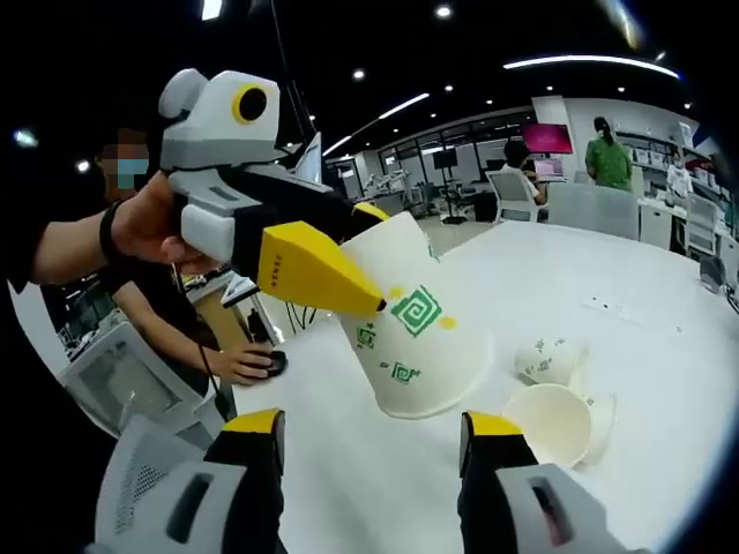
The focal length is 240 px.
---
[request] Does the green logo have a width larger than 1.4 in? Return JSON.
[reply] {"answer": false}
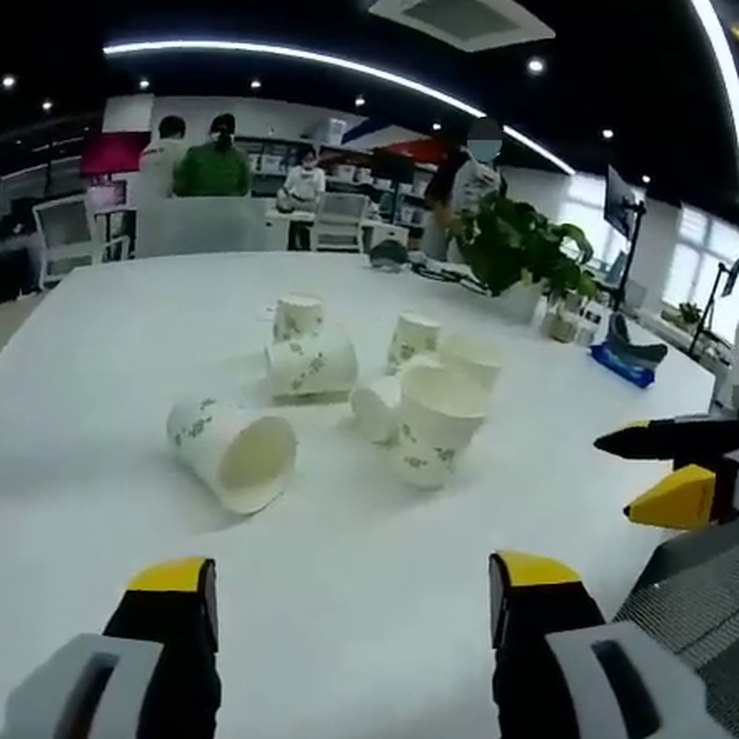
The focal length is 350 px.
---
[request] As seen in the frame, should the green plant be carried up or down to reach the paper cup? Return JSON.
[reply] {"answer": "down"}
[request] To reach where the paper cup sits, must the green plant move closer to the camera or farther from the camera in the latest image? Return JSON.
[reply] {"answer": "closer"}
